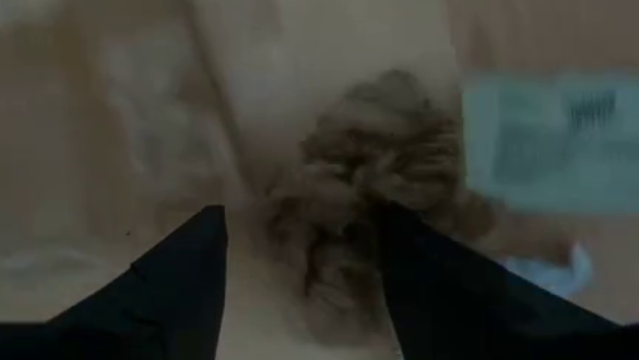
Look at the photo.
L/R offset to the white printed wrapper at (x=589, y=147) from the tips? right: 7.3 cm
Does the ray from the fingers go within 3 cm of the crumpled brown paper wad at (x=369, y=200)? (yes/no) yes
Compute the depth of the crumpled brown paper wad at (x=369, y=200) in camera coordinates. 11.9 cm
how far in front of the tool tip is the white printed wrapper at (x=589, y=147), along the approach 1.5 cm
